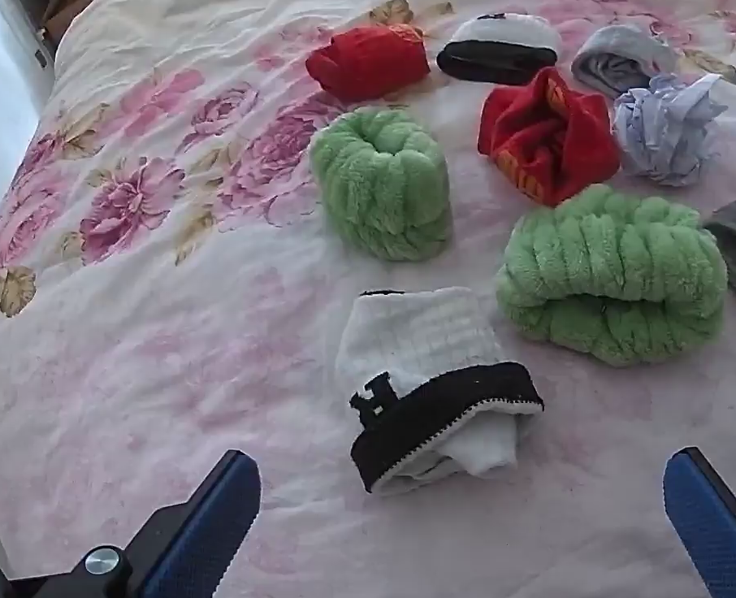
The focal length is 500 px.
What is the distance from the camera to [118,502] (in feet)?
0.777

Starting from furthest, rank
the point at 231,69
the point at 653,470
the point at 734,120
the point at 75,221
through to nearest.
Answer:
1. the point at 231,69
2. the point at 75,221
3. the point at 734,120
4. the point at 653,470

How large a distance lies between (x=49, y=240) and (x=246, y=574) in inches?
12.79

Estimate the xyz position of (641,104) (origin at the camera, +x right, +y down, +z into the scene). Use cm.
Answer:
(13.7, -10.4, 21.8)

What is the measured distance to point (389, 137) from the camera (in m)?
0.264

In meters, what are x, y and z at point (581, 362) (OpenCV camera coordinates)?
(0.099, 0.030, 0.218)

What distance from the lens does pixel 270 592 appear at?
7.78 inches

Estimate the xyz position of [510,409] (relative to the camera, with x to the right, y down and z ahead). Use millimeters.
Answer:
(52, 41, 176)

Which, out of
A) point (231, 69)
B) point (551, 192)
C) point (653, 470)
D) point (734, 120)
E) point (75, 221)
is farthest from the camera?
point (231, 69)

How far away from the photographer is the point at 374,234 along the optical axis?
25.5cm

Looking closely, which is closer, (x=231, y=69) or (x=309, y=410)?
(x=309, y=410)

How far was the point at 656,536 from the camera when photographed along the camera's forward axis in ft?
0.567

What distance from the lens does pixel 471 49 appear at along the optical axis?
0.331 m

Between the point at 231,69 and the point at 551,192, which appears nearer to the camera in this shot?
the point at 551,192

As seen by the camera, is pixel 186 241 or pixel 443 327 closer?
pixel 443 327

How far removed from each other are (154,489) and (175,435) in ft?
0.104

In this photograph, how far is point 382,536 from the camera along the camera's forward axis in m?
0.202

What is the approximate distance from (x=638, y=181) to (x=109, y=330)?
344mm

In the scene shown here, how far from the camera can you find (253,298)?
0.284 meters

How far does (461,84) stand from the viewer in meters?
0.347

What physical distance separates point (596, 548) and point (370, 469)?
4.04 inches

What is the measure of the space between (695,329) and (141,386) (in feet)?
0.961

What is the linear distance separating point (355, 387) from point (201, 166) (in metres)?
0.247
